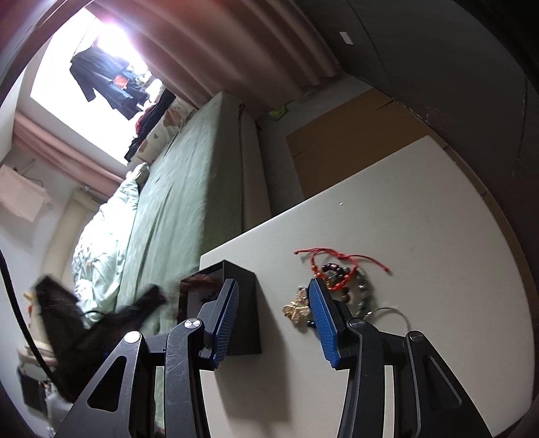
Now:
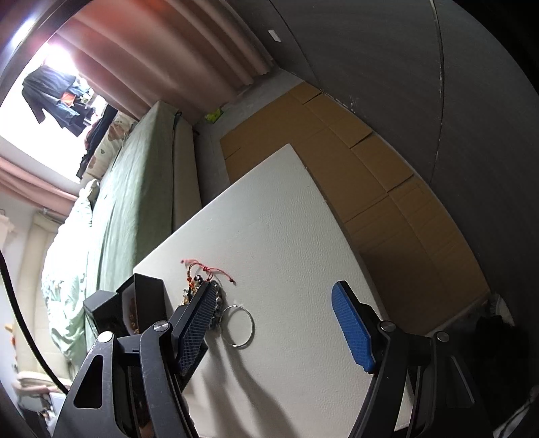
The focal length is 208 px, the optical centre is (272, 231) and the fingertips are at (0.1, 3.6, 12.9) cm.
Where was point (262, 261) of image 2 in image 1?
[425, 253]
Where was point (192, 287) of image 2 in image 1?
[320, 278]
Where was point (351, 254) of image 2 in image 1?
[509, 251]
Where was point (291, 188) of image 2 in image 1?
[443, 180]
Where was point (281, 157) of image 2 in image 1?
[423, 148]
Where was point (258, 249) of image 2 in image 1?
[418, 240]
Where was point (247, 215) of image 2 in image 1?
[397, 202]
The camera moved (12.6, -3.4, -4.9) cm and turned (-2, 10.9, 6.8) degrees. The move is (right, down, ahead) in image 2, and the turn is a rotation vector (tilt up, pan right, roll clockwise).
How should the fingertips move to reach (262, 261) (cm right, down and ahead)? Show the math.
Same point in image 1: (425, 253)
Lens distortion: too large to triangulate
Depth: about 23.5 cm
Right of the camera = (x - centre x) * depth / focal length = (262 - 272) * 23.5 / 208 = -1.1 cm
Down from the camera = (y - centre y) * depth / focal length = (261 - 231) * 23.5 / 208 = 3.4 cm
Offset = (right, down, depth) - fingertips = (-1.1, 3.4, 23.5) - (0.1, 3.6, 12.9) = (-1.2, -0.2, 10.6) cm
Would closing now pinch that exact spot? no
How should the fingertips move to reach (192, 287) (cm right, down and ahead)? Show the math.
Same point in image 1: (320, 278)
Lens distortion: too large to triangulate
Depth: about 27.4 cm
Right of the camera: about -11.5 cm
Down from the camera: about 8.1 cm
Offset = (right, down, depth) - fingertips = (-11.5, 8.1, 27.4) - (0.1, 3.6, 12.9) = (-11.6, 4.5, 14.5) cm
Would closing now pinch that exact spot? no
